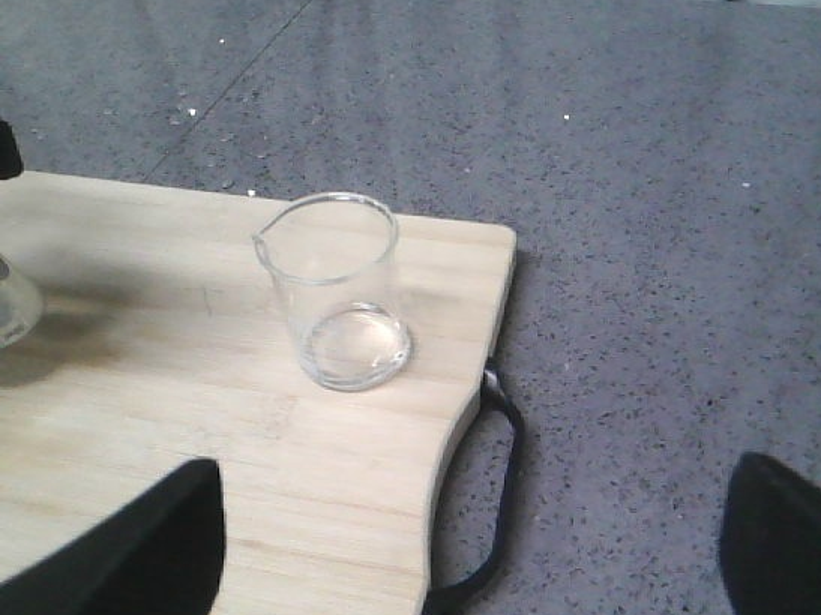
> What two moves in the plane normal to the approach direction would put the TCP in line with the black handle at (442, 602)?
To aim the arm at the black handle at (442, 602), jog it 1.3 centimetres left and 9.2 centimetres down.
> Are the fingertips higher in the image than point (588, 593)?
Yes.
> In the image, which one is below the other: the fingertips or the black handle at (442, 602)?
The black handle at (442, 602) appears below the fingertips in the image.
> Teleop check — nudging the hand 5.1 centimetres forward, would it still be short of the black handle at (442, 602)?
Yes
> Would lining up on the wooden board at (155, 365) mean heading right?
No
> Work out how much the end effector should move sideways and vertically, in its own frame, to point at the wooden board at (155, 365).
The in-plane displacement from the gripper axis to the wooden board at (155, 365) amounts to 12.7 centimetres left and 5.1 centimetres down.
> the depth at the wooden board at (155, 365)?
The wooden board at (155, 365) sits 28.8 centimetres from the camera.
